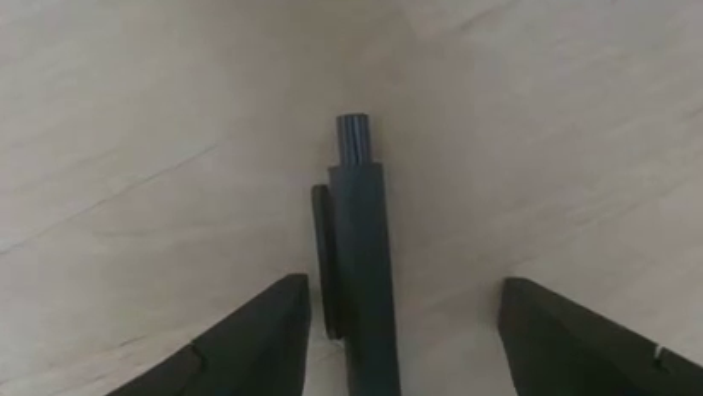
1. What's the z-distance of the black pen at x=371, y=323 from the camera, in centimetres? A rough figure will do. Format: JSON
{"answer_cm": 10}
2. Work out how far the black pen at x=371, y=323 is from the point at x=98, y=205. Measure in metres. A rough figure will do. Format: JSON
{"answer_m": 0.06}
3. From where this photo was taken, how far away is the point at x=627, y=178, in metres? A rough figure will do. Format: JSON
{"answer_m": 0.11}
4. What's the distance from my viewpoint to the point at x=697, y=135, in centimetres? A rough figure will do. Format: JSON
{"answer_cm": 11}
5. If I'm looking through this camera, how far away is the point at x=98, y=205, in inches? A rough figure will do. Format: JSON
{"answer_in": 5}
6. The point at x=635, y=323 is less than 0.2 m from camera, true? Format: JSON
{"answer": true}
